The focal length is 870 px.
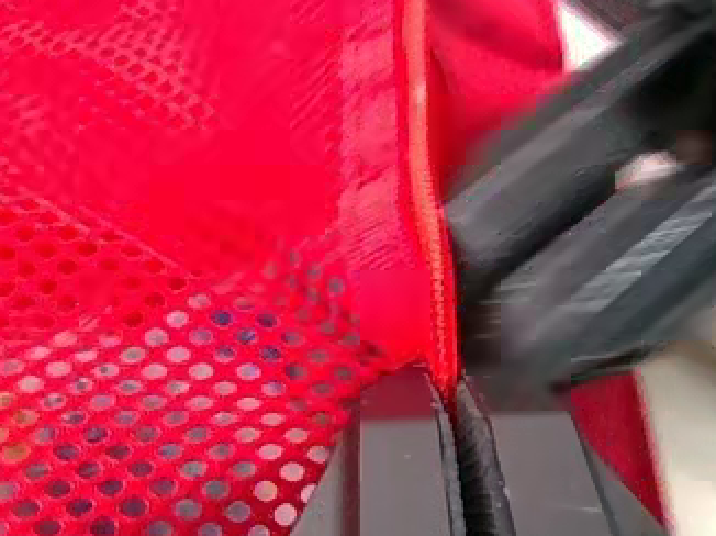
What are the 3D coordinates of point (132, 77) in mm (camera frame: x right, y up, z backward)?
(-38, 32, -148)

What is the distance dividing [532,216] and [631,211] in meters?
0.014

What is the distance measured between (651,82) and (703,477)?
73 millimetres

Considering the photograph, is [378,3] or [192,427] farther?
[378,3]

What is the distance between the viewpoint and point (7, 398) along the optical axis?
4.39 inches

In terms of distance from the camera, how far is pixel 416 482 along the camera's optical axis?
70 mm

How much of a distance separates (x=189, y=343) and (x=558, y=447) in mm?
60

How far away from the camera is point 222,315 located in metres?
0.119

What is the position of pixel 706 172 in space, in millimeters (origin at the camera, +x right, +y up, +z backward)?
(47, 13, -116)

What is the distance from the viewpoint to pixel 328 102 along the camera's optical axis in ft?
0.451

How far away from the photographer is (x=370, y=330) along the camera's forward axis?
4.36 inches

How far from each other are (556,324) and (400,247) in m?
0.022

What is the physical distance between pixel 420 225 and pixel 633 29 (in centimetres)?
4.8

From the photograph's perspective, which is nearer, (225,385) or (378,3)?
(225,385)

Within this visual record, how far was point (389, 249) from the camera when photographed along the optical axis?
0.111 metres

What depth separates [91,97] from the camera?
0.146 m

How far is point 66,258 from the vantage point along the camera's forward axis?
0.127 meters

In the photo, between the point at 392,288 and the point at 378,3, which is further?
the point at 378,3

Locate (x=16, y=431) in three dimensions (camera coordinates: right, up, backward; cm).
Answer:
(-4.4, -2.1, -10.8)

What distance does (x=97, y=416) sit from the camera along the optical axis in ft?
0.361
